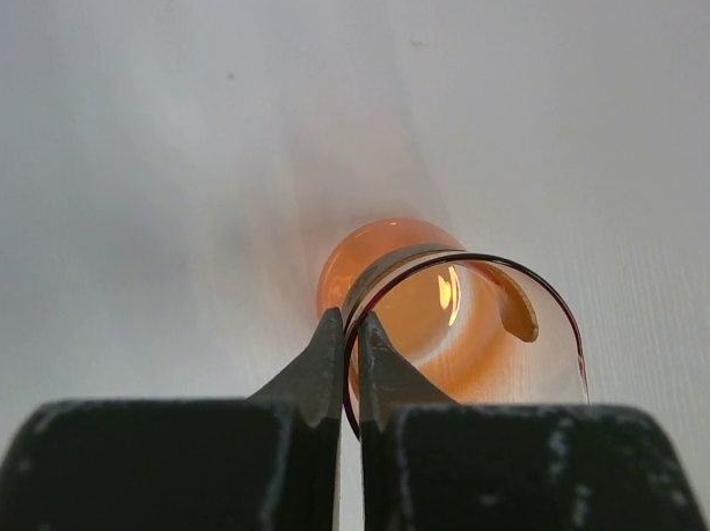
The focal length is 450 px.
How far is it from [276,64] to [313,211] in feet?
0.264

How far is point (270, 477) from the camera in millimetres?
34

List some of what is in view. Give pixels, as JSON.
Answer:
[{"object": "orange glass cup", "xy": [448, 322]}]

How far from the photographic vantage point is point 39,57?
0.224 meters

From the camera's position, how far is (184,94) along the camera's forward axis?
235mm

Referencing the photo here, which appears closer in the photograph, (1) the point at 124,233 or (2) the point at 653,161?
(1) the point at 124,233

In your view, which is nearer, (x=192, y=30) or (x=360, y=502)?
(x=192, y=30)

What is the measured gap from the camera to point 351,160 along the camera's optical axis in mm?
250

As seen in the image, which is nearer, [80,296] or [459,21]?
[80,296]

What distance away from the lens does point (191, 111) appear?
23.6 centimetres

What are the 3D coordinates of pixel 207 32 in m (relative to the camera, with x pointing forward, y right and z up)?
(0.235, -0.077, 0.121)

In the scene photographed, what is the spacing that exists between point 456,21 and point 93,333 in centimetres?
26.1

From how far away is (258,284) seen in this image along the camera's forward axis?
9.68 inches

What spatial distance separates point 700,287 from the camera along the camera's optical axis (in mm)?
286

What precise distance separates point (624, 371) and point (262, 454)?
12.18 inches

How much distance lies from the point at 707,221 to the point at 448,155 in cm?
17.7

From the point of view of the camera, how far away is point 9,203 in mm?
226

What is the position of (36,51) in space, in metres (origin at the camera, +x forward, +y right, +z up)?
(0.224, -0.158, 0.106)
